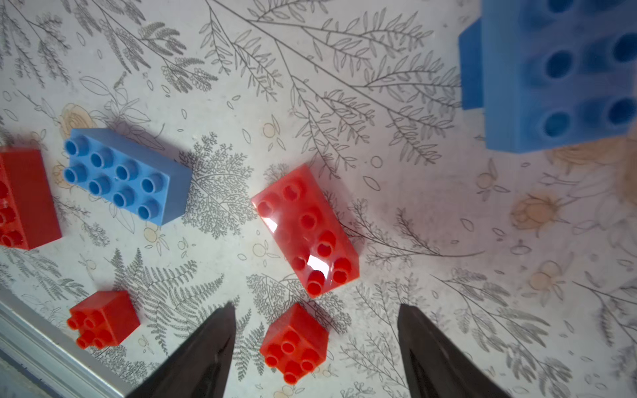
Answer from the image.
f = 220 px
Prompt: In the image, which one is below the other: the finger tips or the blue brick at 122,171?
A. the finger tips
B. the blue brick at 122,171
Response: A.

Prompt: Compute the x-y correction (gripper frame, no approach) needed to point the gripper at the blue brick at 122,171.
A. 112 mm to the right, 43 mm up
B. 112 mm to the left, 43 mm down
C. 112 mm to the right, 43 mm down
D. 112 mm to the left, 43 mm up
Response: D.

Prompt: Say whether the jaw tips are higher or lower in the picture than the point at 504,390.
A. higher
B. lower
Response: A.

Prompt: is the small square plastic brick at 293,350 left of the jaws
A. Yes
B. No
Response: A.

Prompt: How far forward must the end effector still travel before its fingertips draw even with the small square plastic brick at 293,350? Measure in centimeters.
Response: 1.9 cm

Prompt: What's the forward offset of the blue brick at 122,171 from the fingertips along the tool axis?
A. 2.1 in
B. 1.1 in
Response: A.

